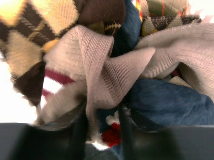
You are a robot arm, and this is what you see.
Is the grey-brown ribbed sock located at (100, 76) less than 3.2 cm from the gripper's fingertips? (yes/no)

No

